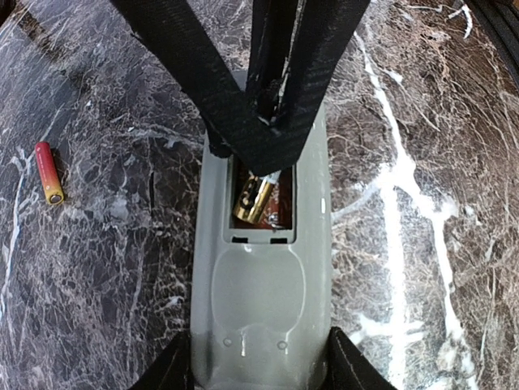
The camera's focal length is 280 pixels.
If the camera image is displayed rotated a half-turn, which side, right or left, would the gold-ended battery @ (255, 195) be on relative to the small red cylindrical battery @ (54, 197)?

Left

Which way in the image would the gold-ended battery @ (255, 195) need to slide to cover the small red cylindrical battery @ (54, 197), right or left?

Left

